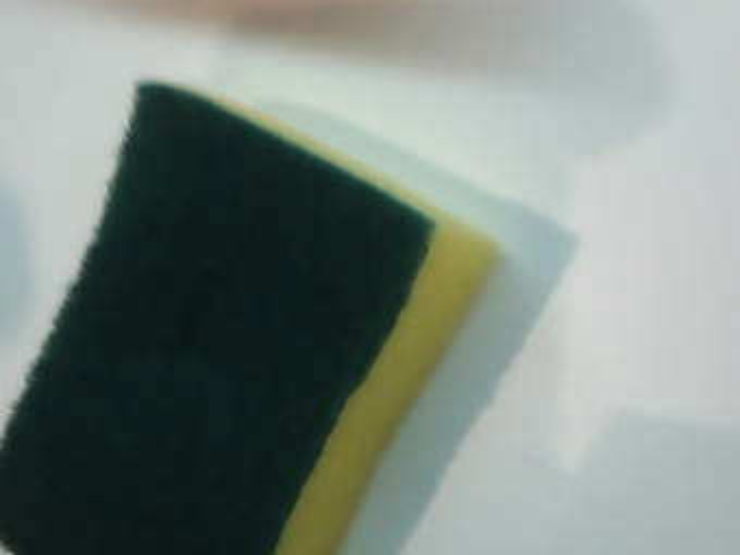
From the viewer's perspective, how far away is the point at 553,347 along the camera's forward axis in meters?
0.172

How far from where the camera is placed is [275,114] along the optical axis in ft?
0.678

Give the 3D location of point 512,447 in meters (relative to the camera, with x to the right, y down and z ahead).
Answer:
(0.024, 0.029, 0.174)

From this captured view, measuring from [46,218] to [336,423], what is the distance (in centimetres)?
11.6

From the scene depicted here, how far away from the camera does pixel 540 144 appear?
6.94 inches

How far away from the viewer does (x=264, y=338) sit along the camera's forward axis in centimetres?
17.2

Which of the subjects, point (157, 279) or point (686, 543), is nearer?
point (686, 543)

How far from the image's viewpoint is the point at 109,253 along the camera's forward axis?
195mm

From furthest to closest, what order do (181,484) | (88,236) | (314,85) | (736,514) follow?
1. (88,236)
2. (314,85)
3. (181,484)
4. (736,514)

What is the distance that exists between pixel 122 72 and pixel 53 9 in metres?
0.033

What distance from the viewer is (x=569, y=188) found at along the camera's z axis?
173 mm

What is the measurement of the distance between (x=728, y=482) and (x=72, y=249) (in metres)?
0.154

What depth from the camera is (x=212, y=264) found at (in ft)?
0.589

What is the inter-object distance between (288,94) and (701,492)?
10.9cm

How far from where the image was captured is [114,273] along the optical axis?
19.4 cm

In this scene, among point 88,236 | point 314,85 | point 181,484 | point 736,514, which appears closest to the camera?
point 736,514

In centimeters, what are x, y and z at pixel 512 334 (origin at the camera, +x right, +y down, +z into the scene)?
(2.5, 1.0, 17.6)

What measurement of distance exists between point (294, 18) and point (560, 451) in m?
0.102

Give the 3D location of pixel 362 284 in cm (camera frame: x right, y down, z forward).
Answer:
(-0.1, 0.1, 16.1)

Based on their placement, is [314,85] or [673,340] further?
[314,85]

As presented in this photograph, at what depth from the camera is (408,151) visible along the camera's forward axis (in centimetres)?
19.0

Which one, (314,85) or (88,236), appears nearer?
(314,85)
